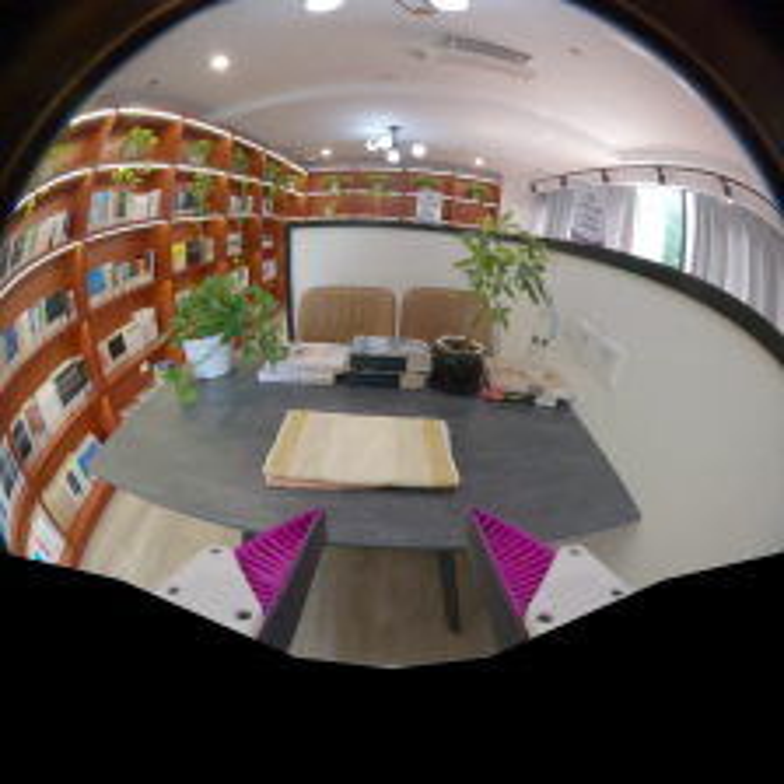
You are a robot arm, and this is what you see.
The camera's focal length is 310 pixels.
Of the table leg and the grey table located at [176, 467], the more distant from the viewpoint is the table leg.
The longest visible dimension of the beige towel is 13.0 inches.
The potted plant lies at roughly 28.1 inches from the camera.
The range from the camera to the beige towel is 21.6 inches.
